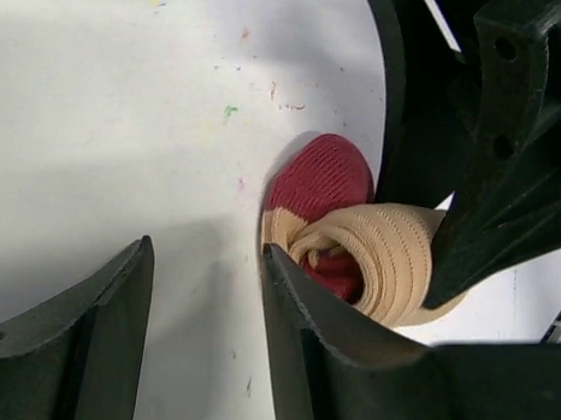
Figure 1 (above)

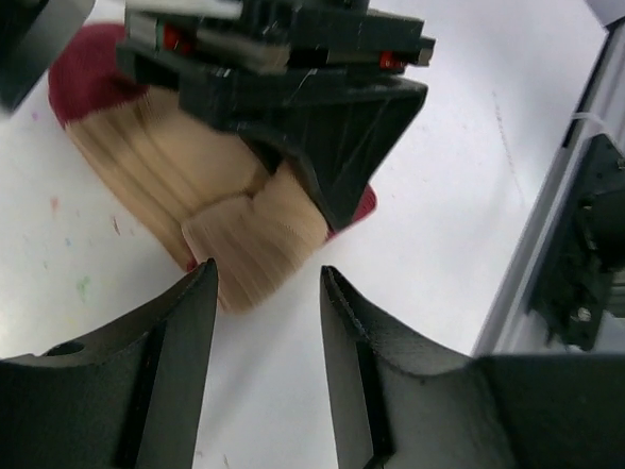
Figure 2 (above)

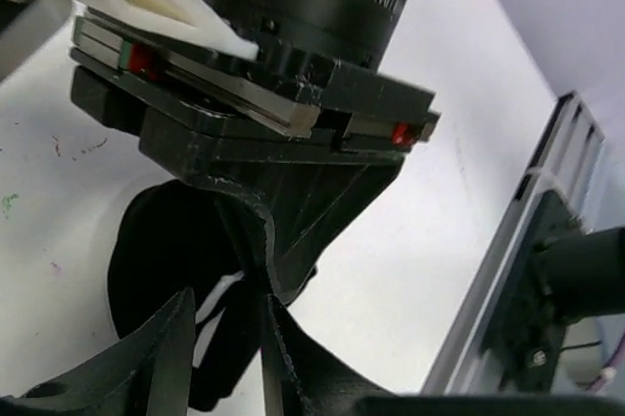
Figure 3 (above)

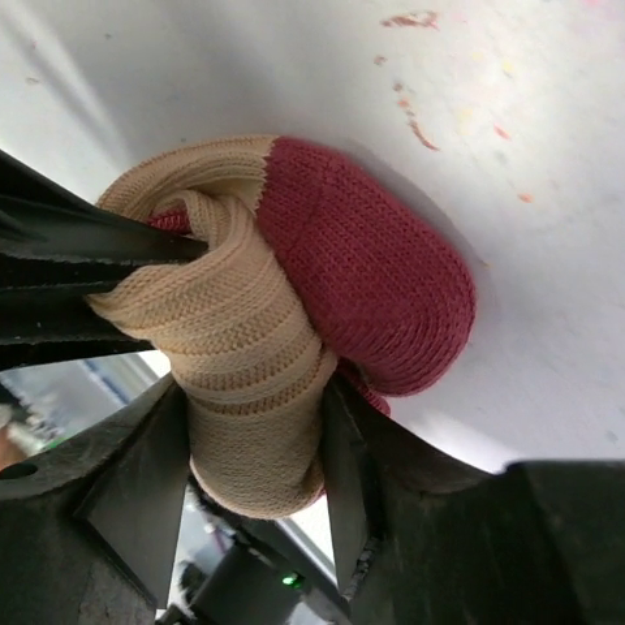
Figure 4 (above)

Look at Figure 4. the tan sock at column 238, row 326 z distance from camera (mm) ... 107
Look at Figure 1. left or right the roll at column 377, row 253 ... right
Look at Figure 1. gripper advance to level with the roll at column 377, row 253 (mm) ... 9
